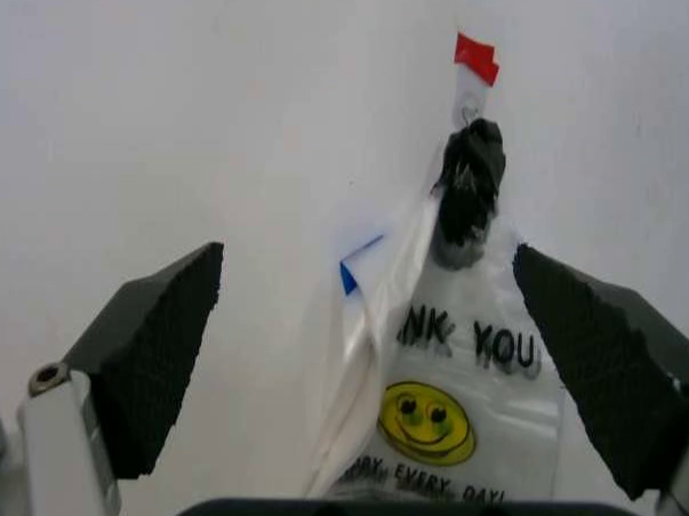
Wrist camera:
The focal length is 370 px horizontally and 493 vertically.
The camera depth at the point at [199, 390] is 39 cm.
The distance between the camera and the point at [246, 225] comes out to 38 cm.
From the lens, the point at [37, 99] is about 32 cm away.
